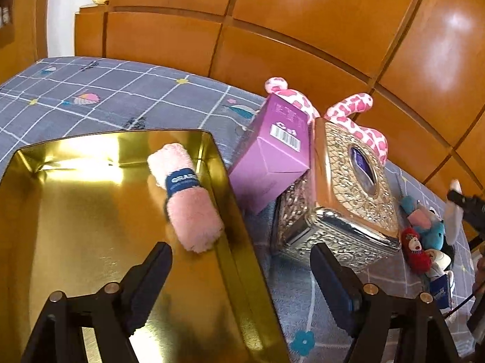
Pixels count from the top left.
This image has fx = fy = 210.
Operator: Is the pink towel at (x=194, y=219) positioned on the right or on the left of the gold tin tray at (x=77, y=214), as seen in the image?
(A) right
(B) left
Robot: (A) right
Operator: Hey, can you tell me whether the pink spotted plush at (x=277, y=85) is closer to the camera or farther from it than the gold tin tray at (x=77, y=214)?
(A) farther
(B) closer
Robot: (A) farther
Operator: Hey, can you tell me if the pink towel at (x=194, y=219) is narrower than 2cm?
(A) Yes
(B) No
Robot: (B) No
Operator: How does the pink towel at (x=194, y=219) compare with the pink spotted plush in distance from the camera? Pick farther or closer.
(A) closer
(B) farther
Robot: (A) closer
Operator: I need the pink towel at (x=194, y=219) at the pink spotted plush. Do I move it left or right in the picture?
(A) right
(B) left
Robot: (A) right
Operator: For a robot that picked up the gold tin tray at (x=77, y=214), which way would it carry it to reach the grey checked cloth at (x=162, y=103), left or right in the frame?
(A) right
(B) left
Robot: (A) right
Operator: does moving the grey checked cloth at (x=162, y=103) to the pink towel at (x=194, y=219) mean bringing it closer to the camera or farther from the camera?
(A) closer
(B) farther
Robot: (A) closer
